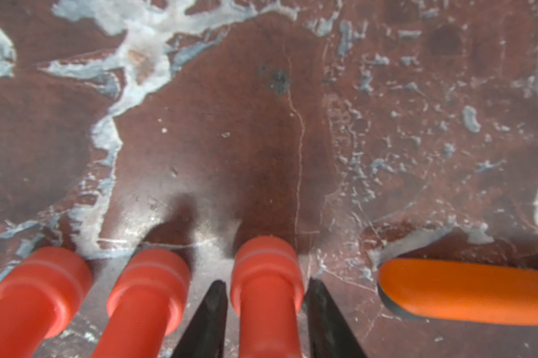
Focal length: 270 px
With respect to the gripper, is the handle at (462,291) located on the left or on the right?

Right.

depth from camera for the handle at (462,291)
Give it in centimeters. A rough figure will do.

9 centimetres.

